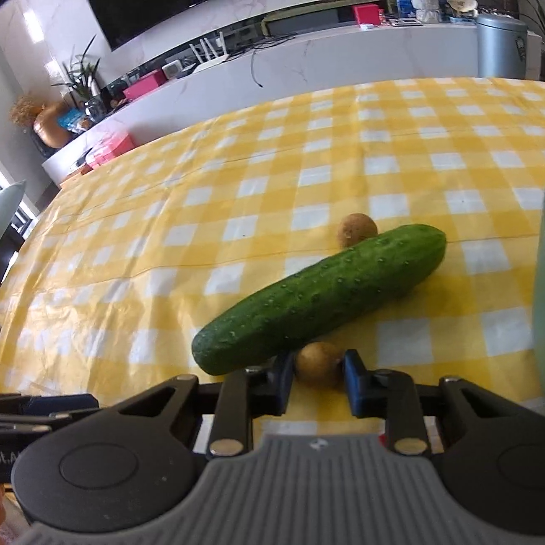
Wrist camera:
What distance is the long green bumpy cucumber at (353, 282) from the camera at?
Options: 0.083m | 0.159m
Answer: 0.159m
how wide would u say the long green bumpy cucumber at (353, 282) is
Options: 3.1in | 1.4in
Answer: 1.4in
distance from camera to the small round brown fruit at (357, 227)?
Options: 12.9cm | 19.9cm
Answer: 19.9cm
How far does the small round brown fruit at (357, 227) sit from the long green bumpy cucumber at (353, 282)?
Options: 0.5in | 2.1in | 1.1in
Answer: 2.1in
